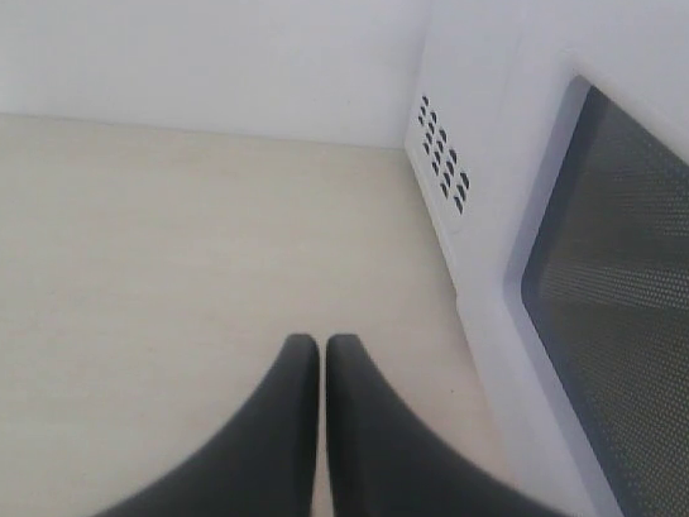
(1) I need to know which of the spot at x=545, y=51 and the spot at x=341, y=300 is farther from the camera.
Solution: the spot at x=341, y=300
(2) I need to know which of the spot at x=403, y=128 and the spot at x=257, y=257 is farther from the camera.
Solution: the spot at x=403, y=128
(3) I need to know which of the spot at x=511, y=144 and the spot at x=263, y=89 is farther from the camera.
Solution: the spot at x=263, y=89
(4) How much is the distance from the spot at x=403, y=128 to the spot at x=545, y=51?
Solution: roughly 0.330 meters
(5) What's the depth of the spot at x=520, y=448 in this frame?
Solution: About 0.345 meters from the camera.
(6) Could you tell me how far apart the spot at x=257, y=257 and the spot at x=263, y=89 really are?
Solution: About 0.224 meters, straight-line.
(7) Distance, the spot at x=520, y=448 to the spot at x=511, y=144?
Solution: It's about 0.173 meters.
